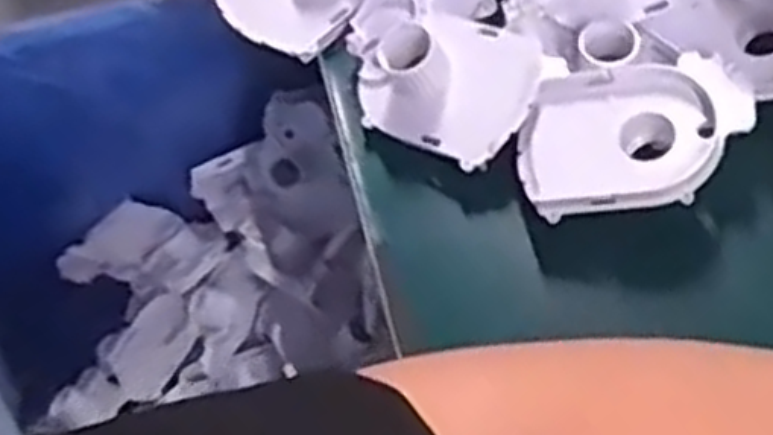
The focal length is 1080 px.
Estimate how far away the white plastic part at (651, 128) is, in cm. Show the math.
Opposite edges: (517, 153), (755, 117)
Real span ≈ 10.3 cm
Apparent span = √((755 - 517)² + (153 - 117)²) = 241 px
Depth = focal length × real span / apparent span = 1080 × 10.3 / 241 = 46.2 cm
